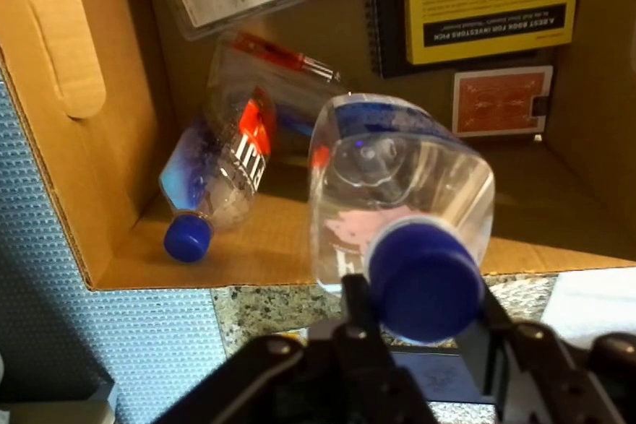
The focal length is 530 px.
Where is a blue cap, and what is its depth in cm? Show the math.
Pixel: (187, 239)
Opposite edges: (180, 260), (195, 215)
Span in pixels = sqrt((195 - 180)**2 + (260 - 215)**2) = 47 px
Physical span ~ 3.3 cm
Distance = focal length * physical span / span in pixels = 530 * 3.3 / 47 = 37.2 cm
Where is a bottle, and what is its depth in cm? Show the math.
Pixel: (402, 181)
Opposite edges: (310, 213), (491, 224)
Span in pixels = sqrt((491 - 310)**2 + (224 - 213)**2) = 181 px
Physical span ~ 6.6 cm
Distance = focal length * physical span / span in pixels = 530 * 6.6 / 181 = 19.3 cm
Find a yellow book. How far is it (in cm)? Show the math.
Pixel: (460, 29)
Opposite edges: (406, 32), (572, 32)
Span in pixels = 572 - 406 = 166 px
Physical span ~ 14.3 cm
Distance = focal length * physical span / span in pixels = 530 * 14.3 / 166 = 45.7 cm
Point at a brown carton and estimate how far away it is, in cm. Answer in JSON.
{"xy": [103, 154], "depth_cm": 39.5}
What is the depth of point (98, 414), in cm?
190.4
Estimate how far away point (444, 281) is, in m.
0.15
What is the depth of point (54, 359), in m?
1.94
